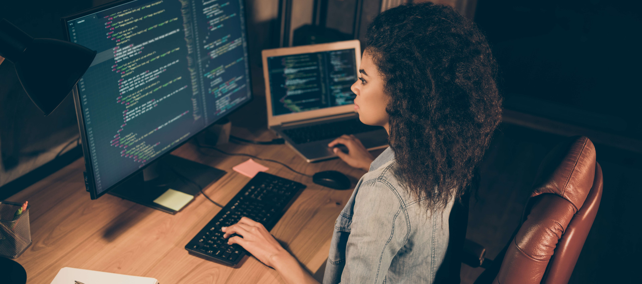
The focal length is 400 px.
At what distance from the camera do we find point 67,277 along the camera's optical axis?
2.45 feet

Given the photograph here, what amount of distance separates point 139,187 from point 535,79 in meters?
3.20

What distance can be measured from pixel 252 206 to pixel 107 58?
449 millimetres

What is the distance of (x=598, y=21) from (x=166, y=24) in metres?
3.14

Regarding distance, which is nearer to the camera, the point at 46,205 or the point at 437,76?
the point at 437,76

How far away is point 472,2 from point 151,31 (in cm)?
257

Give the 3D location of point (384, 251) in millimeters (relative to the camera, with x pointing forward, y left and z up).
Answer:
(682, -109, -187)

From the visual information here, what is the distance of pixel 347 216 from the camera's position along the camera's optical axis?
30.8 inches

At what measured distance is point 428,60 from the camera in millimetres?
648

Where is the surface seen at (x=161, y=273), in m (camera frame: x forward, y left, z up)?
(0.79, 0.32, -0.26)

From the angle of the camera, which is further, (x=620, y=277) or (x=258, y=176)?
(x=620, y=277)

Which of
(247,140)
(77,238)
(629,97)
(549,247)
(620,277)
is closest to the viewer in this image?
(549,247)

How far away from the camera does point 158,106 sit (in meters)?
0.94

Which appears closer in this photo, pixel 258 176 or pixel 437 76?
pixel 437 76

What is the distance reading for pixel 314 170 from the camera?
3.89ft

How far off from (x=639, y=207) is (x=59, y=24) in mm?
3028

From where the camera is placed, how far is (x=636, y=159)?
2.76 meters

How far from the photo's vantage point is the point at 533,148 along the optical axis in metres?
2.97

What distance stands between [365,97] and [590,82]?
122 inches

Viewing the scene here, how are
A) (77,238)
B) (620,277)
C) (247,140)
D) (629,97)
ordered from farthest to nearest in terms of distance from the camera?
(629,97) > (620,277) > (247,140) > (77,238)

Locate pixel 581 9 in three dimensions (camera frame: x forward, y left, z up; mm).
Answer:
(2900, -1895, 960)

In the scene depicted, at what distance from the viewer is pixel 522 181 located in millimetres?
2570

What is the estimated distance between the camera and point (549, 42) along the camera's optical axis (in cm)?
308
